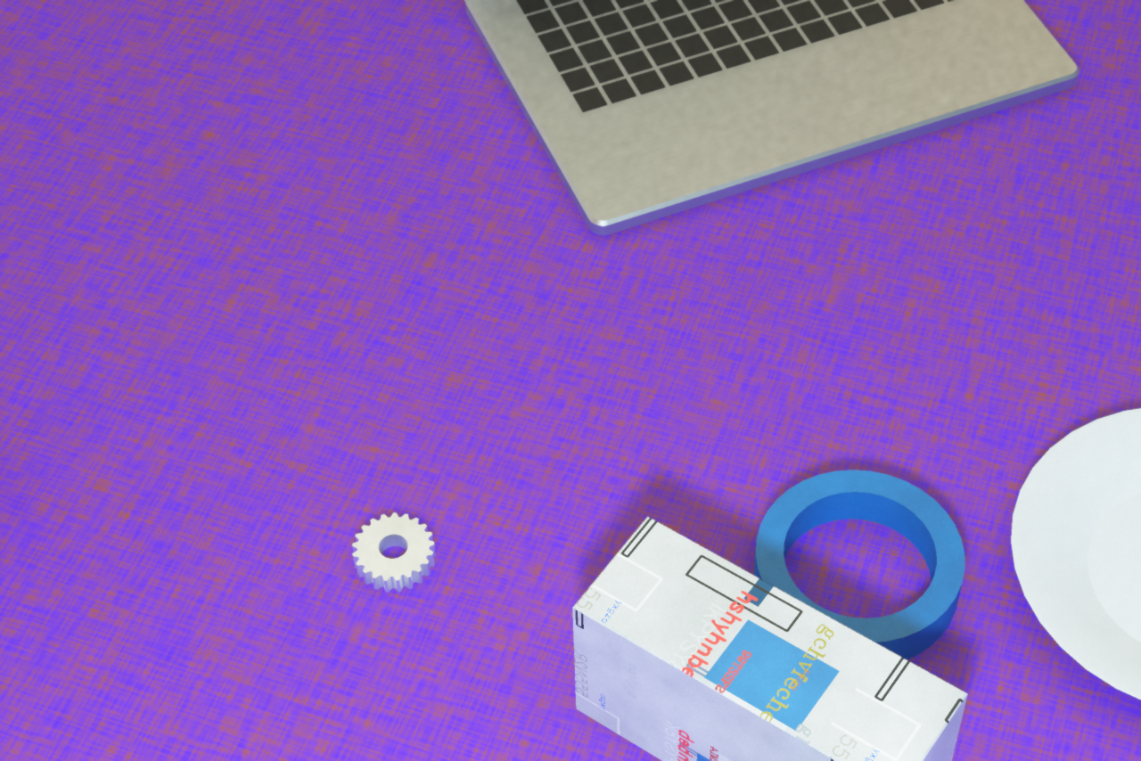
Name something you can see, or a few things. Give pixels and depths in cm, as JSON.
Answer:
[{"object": "gear", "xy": [398, 567], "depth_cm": 109.4}]

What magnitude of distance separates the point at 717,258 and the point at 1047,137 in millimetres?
222

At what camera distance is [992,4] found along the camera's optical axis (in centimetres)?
134.8

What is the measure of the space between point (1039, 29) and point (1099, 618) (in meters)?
0.425

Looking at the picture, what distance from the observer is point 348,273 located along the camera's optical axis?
4.050ft

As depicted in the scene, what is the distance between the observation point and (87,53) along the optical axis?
1354 mm

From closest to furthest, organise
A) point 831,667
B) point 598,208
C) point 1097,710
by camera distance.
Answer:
point 831,667 → point 1097,710 → point 598,208

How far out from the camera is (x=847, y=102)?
1.296m

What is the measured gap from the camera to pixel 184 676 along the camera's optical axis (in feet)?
3.507

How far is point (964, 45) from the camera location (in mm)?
1325

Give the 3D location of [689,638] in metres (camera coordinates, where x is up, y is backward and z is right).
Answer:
(-0.116, -0.969, 0.053)

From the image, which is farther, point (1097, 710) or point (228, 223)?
point (228, 223)

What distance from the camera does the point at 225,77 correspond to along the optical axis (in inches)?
52.67

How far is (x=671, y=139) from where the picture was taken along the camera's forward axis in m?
1.279

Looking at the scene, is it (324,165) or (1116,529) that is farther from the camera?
(324,165)

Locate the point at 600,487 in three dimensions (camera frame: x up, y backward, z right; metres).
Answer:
(-0.056, -1.136, 0.016)

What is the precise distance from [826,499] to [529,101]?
341mm

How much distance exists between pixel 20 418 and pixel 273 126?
0.251m
